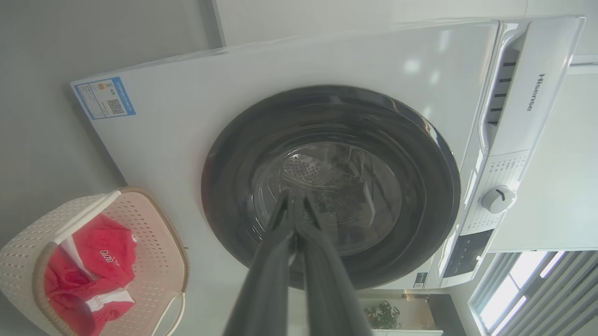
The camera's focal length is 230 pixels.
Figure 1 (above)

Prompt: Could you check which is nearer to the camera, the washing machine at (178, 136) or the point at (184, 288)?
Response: the washing machine at (178, 136)

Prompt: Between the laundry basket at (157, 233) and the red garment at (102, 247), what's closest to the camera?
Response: the red garment

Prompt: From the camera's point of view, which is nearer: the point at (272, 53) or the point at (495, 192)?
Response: the point at (272, 53)

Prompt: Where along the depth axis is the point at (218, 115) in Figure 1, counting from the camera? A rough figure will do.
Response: roughly 401 mm

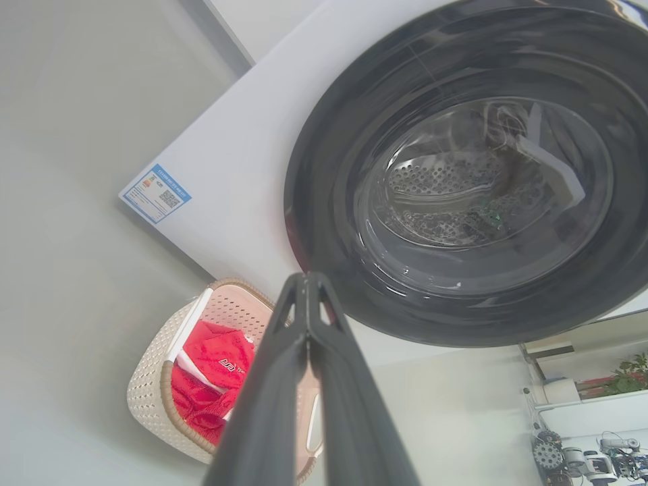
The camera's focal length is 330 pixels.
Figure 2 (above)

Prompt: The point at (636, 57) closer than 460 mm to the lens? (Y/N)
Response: Y

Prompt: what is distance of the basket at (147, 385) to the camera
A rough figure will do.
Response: roughly 401 mm

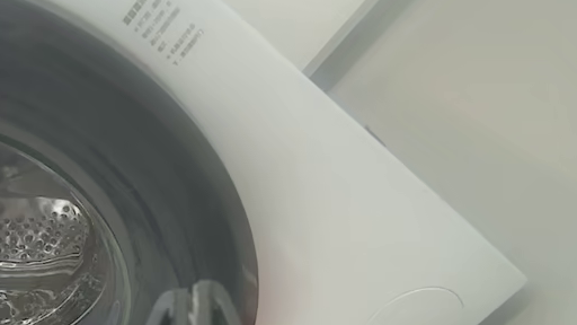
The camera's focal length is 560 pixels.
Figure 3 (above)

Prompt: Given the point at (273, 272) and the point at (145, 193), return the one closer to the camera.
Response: the point at (145, 193)

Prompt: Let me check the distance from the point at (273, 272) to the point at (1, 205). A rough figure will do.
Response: roughly 229 mm

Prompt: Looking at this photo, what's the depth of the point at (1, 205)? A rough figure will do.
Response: roughly 425 mm

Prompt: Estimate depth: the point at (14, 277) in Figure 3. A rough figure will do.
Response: roughly 447 mm

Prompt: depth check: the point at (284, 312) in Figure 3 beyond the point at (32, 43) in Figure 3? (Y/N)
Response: Y

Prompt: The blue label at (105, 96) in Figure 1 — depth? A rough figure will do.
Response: roughly 414 mm

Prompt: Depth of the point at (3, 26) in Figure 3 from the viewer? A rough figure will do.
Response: roughly 288 mm

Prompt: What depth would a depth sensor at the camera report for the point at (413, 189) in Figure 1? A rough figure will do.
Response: roughly 410 mm

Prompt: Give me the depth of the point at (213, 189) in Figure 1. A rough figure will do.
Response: roughly 453 mm

